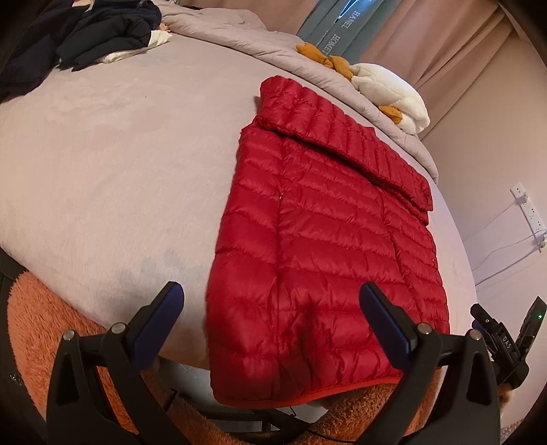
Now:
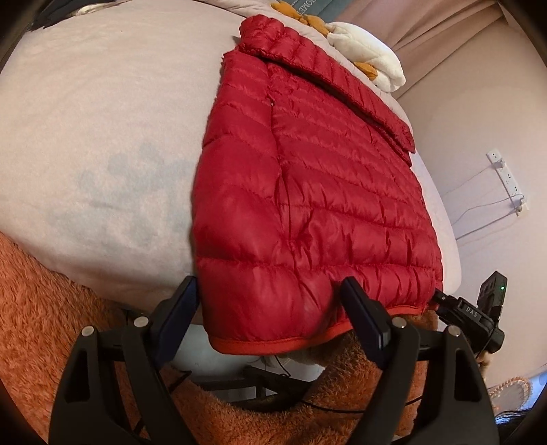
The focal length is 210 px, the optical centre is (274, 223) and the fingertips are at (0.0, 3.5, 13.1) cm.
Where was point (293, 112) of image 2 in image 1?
[300, 204]
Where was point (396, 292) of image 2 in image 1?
[373, 369]
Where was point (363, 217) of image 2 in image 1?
[348, 310]
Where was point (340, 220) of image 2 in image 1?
[322, 318]
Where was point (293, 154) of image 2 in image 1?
[290, 258]
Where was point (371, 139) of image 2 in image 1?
[381, 211]
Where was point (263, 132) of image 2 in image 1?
[266, 238]
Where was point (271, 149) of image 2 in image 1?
[271, 255]
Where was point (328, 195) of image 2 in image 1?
[314, 297]
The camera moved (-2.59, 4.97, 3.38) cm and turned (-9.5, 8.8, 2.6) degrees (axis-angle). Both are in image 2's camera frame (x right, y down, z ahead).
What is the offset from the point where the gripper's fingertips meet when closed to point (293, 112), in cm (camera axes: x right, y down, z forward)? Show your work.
Same point in image 1: (300, 204)
Lens distortion: too large to triangulate
Depth by eye: about 18.2 cm
Right of the camera: about 1.9 cm
Down from the camera: about -10.7 cm
Offset = (right, down, depth) - fingertips = (1.9, -10.7, 18.2) - (0.0, 3.5, 13.1) = (1.9, -14.2, 5.1) cm
Between the fingers? no
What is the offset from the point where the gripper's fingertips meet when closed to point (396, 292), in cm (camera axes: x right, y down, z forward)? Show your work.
Same point in image 1: (373, 369)
Lens distortion: too large to triangulate
Depth by eye: about 13.7 cm
Right of the camera: about 9.5 cm
Down from the camera: about 5.4 cm
Offset = (right, down, depth) - fingertips = (9.5, 5.4, 13.7) - (0.0, 3.5, 13.1) = (9.5, 1.9, 0.6) cm
Between the fingers? no
